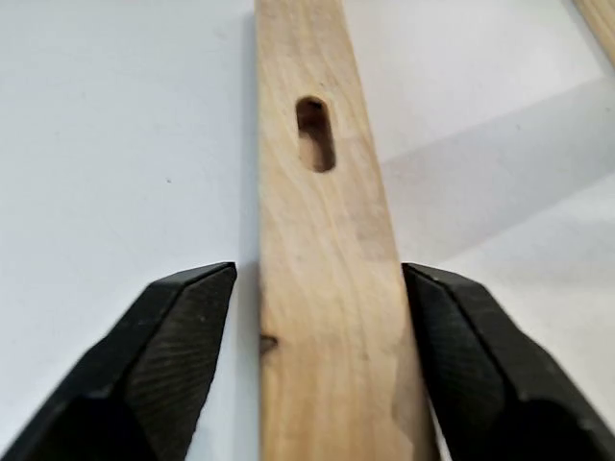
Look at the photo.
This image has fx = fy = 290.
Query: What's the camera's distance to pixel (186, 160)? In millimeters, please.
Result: The camera is 109 millimeters from pixel (186, 160).
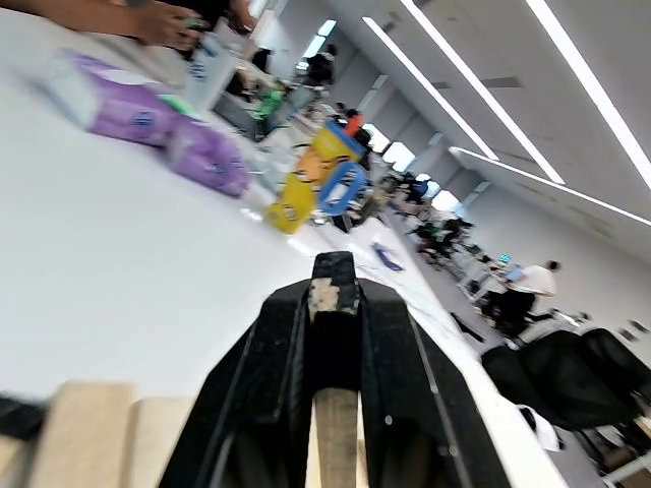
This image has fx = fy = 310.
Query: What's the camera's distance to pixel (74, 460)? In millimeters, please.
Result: The camera is 145 millimeters from pixel (74, 460).
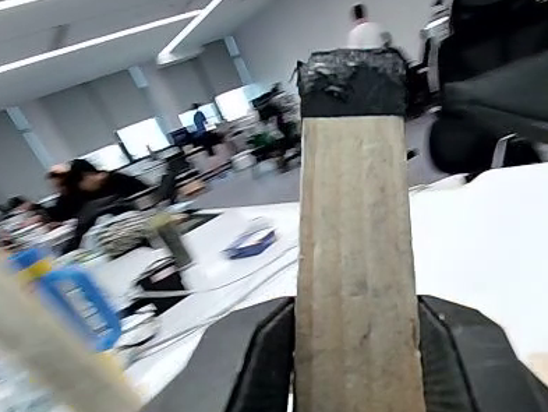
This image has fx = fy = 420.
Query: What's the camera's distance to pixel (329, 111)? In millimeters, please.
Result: The camera is 114 millimeters from pixel (329, 111).
